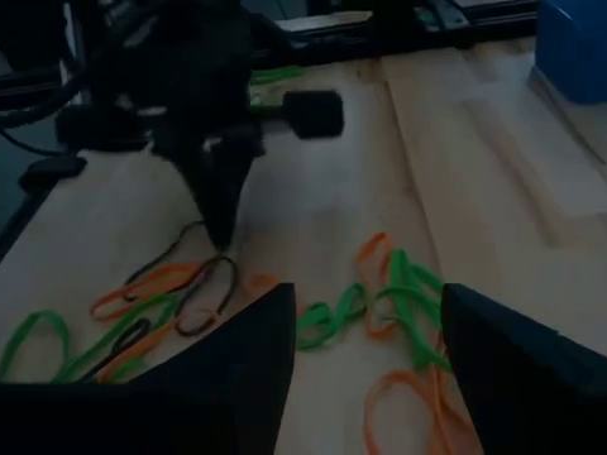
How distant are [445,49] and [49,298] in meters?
0.479

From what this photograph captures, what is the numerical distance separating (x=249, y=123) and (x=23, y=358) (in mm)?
207

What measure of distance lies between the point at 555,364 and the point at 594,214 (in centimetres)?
26.2

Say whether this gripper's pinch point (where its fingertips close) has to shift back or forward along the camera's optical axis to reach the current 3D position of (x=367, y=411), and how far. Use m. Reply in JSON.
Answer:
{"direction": "forward", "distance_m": 0.095}

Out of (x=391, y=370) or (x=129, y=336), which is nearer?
(x=391, y=370)

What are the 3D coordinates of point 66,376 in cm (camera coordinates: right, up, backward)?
(-14.0, -8.8, -25.2)

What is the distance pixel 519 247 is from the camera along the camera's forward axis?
0.258 m

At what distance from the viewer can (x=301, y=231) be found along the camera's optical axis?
0.306 m

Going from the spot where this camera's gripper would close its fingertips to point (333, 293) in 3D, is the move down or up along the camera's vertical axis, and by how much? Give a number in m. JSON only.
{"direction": "down", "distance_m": 0.023}

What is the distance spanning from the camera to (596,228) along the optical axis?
25.6cm

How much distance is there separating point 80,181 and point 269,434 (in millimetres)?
401

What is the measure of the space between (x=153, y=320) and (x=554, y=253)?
0.260m

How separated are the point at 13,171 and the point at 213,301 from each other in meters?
0.313

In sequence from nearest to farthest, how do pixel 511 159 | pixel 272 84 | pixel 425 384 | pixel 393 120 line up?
pixel 425 384 < pixel 511 159 < pixel 393 120 < pixel 272 84

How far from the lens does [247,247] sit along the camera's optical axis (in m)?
0.304

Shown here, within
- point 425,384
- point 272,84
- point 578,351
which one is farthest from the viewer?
point 272,84

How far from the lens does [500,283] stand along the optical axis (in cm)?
24.1

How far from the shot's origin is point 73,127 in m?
0.275

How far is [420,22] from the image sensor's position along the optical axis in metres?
0.487

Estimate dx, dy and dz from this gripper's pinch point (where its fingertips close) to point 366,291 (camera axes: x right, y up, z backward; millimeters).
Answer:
(20, -21, -145)

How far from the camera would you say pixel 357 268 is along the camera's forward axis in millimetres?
271

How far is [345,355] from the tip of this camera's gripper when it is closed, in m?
0.131

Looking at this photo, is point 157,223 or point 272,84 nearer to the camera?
point 157,223

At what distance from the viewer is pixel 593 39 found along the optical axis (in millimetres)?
321

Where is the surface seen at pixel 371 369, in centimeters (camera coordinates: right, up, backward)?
(3.7, -7.7, -21.9)

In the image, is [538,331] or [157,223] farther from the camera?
[157,223]

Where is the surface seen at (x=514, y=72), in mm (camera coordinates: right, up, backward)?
(224, 165, -420)
